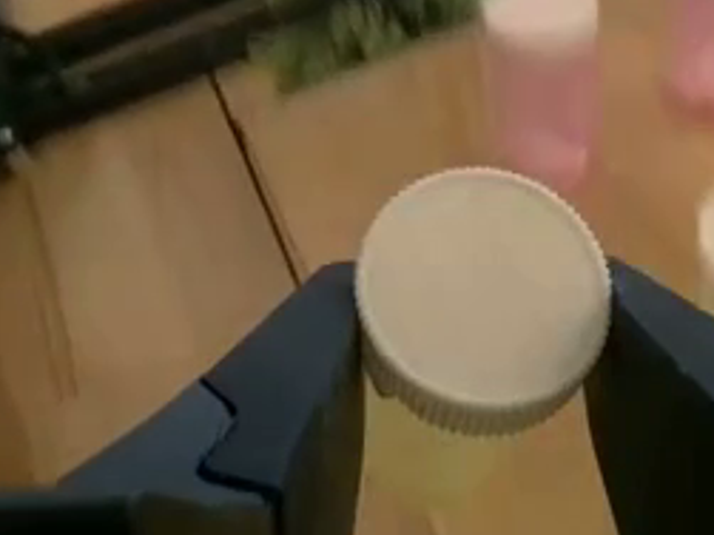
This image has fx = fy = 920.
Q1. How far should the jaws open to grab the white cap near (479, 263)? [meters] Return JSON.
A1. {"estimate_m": 0.025}

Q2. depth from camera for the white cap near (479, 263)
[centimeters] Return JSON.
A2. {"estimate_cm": 9.3}

